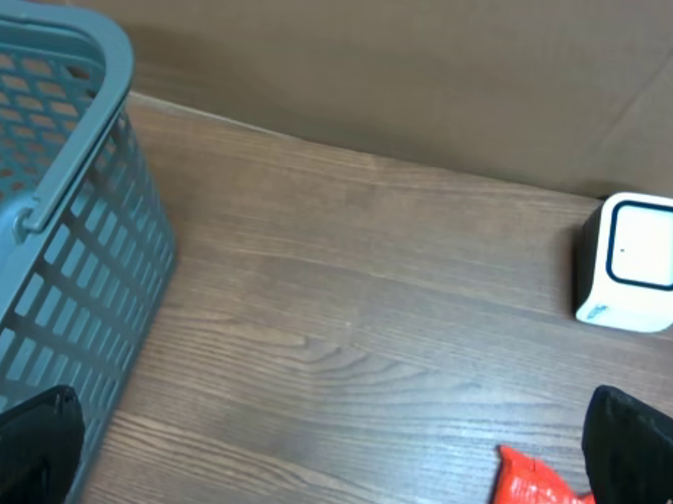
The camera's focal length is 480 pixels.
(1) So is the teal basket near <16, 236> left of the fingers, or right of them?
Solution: Left for the teal basket near <16, 236>.
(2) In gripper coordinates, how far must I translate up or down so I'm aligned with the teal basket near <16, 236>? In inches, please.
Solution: The gripper should go 1.9 in down.
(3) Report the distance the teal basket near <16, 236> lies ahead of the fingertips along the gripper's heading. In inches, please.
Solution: I'd say 7.2 in.
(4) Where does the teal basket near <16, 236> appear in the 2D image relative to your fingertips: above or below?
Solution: The teal basket near <16, 236> appears above the fingertips in the 2D image.
